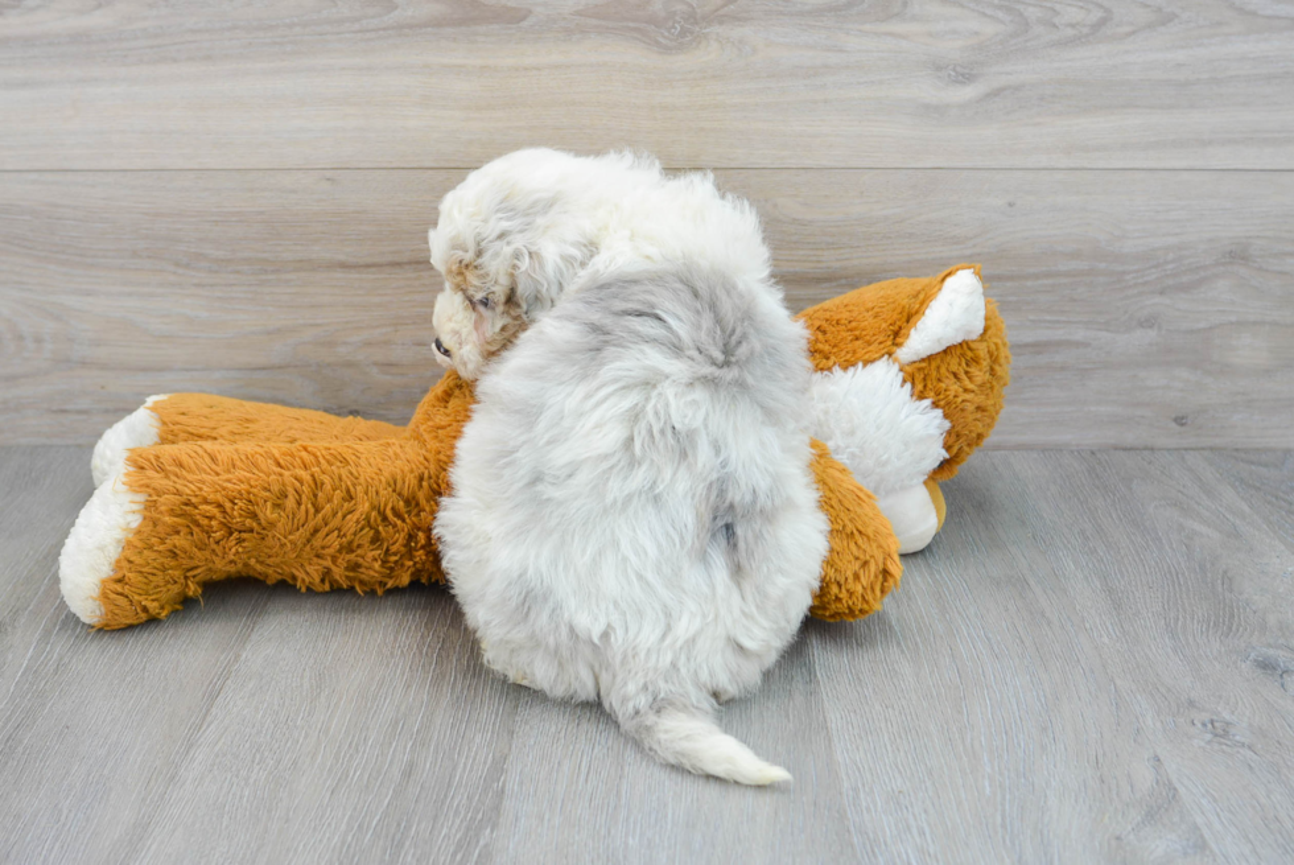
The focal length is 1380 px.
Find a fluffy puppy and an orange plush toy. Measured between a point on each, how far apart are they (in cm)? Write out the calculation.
Fluffy puppy: at (626, 447), depth ≈ 70.1 cm
Orange plush toy: at (396, 478), depth ≈ 80.6 cm
Offset across the image ≈ 13.7 cm
Depth offset = 80.6 - 70.1 = 10.5 cm
Straight-line distance = √(offset across the image² + depth offset²) = √(13.7² + 10.5²) = 17.3 cm
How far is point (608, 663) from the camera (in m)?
0.72
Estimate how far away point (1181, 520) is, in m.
0.95
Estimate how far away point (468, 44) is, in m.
0.91
